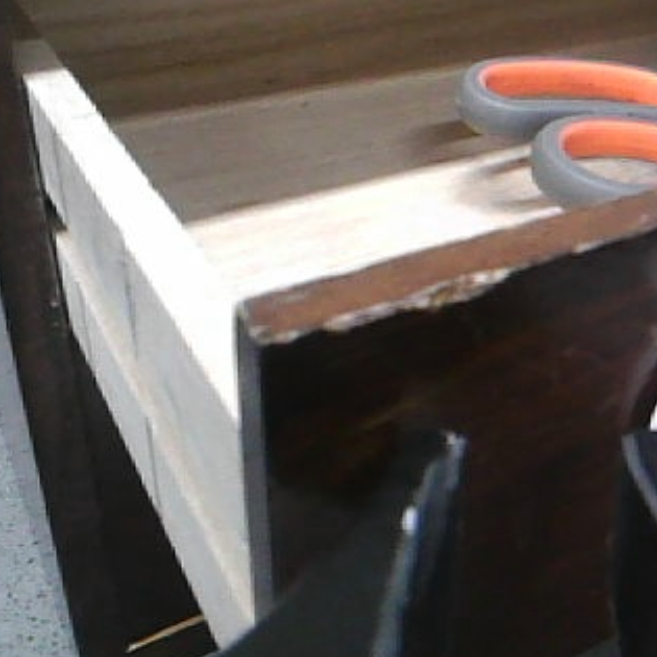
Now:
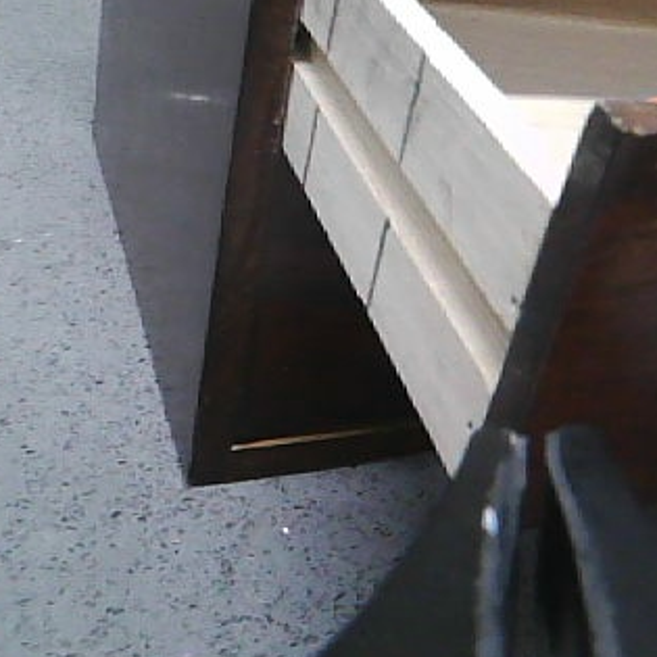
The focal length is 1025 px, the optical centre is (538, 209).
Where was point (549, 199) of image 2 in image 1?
[235, 420]
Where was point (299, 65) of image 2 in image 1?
[57, 236]
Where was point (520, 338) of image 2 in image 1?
[255, 580]
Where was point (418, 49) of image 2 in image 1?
[116, 228]
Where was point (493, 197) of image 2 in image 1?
[200, 409]
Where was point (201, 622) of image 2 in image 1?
out of view
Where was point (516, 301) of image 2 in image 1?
[243, 537]
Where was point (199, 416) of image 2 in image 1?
[76, 626]
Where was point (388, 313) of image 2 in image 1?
[175, 529]
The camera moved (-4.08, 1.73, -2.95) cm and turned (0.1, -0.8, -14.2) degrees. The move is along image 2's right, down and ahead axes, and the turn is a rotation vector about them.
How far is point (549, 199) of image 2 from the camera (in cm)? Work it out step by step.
Match in image 1: (235, 420)
Lens distortion: small
With the camera's turn undone = (235, 420) rotated by (-0.1, 0.8, 14.2) degrees = (208, 342)
Shift in x = 208 − 549 = -341 px
Pixels from centre = 208 − 538 = -330 px
Depth = (focal length × move right − pixels from centre × move ahead) ÷ shift = (1025 × (-4.08) − (-330) × (-2.95)) ÷ (-341) = (-4182 − 973.5) ÷ (-341) = -5155.5 ÷ (-341) = 15.1 cm
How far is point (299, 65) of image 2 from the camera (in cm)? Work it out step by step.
Match in image 1: (57, 236)
Lens distortion: small
With the camera's turn undone = (57, 236) rotated by (-0.1, 0.8, 14.2) degrees = (82, 121)
Shift in x = 82 − 299 = -217 px
Pixels from centre = 82 − 538 = -456 px
Depth = (focal length × move right − pixels from centre × move ahead) ÷ shift = (1025 × (-4.08) − (-456) × (-2.95)) ÷ (-217) = (-4182 − 1345.2) ÷ (-217) = -5527.2 ÷ (-217) = 25.5 cm
